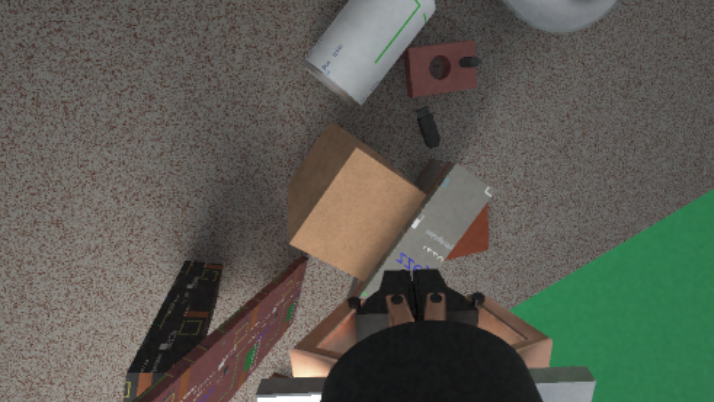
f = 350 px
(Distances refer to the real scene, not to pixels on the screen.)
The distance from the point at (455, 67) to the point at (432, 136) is 7.7 cm.
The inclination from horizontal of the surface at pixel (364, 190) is 0°.
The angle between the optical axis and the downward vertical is 23°.
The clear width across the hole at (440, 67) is 2.5 cm.
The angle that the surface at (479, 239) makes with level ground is 0°.
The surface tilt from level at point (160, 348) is 90°.
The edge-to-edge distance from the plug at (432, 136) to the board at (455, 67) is 1.3 cm.
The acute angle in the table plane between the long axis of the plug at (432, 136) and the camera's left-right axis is 67°.
